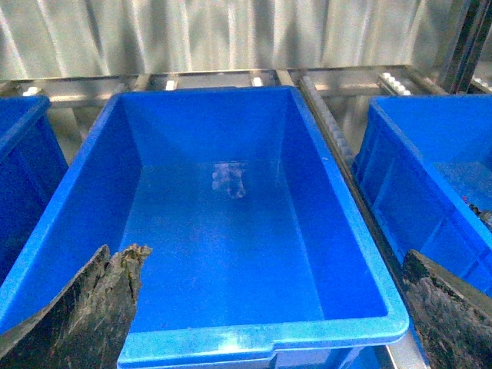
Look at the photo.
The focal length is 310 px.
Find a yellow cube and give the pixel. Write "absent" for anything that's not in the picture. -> absent
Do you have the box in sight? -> Yes
